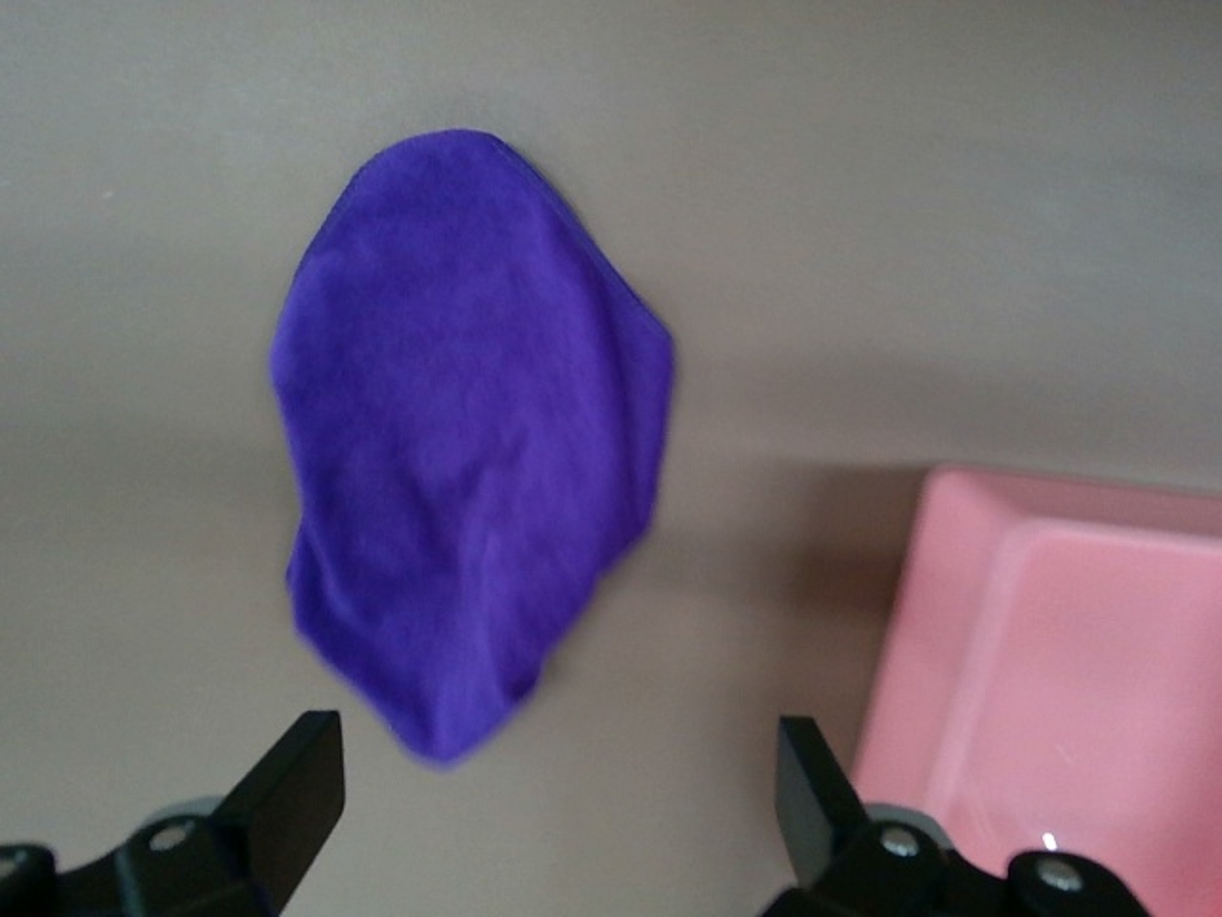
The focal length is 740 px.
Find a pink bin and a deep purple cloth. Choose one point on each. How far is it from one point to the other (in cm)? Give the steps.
Pink bin: at (1045, 711), depth ≈ 39.3 cm
Deep purple cloth: at (472, 371), depth ≈ 35.3 cm
Gap in the image plane ≈ 34.7 cm
Depth gap = 39.3 - 35.3 = 4.0 cm
Total distance = √(gap in the image plane² + depth gap²) = √(34.7² + 4.0²) = 34.9 cm
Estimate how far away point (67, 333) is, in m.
0.35
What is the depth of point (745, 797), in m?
0.42
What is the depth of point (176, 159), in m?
0.33
